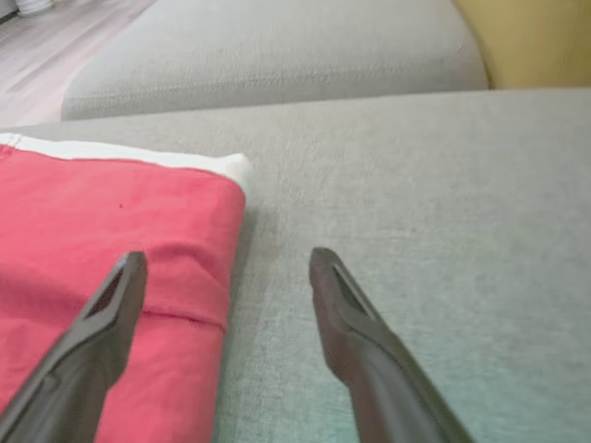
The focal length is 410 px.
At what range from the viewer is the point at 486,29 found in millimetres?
537

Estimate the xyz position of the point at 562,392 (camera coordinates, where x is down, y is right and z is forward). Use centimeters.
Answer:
(5.3, 8.1, 13.6)

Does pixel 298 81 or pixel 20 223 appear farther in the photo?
pixel 298 81

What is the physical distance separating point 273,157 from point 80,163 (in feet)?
0.383

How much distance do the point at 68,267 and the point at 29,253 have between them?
0.057 feet

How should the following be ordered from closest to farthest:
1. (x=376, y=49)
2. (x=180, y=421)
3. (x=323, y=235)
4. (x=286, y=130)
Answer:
(x=180, y=421) < (x=323, y=235) < (x=286, y=130) < (x=376, y=49)

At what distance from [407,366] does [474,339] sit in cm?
8.7

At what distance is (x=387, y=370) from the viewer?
0.245 ft

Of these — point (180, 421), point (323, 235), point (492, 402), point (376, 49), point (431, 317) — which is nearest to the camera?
point (180, 421)

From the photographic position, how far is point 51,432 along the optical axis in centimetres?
5.6

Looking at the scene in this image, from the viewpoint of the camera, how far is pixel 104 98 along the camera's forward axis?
0.502 meters

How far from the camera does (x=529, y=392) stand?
13.7 centimetres

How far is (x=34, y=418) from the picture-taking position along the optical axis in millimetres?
56

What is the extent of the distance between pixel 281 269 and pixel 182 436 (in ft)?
0.275

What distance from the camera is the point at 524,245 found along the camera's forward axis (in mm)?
182

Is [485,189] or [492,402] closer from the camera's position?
[492,402]

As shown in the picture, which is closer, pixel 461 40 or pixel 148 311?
pixel 148 311

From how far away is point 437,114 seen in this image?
11.25 inches

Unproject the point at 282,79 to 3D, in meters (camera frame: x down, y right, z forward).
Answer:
(-0.163, -0.016, 0.473)

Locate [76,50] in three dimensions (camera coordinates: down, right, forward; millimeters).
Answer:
(-857, -1077, 1866)

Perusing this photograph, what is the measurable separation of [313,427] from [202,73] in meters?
0.452

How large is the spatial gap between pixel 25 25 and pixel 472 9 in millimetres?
3060

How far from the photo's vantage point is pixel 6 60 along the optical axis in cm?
192.0
